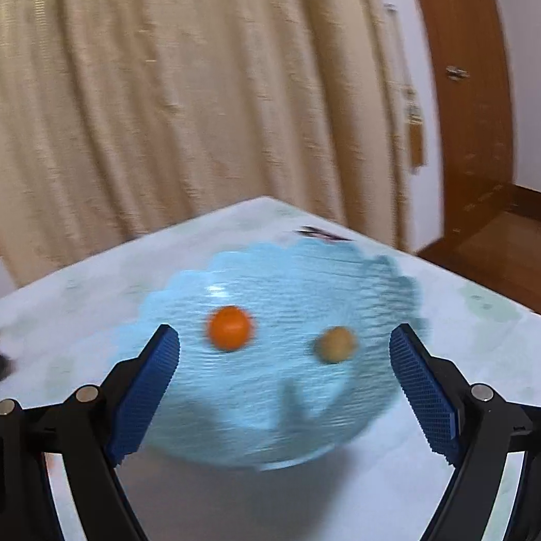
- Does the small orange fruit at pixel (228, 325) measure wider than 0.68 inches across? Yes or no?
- yes
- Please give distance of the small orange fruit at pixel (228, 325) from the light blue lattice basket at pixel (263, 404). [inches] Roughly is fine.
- That's roughly 3 inches.
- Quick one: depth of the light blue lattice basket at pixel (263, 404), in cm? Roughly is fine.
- Maybe 20 centimeters.
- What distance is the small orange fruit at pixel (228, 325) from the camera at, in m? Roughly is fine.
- Estimated at 0.24 meters.
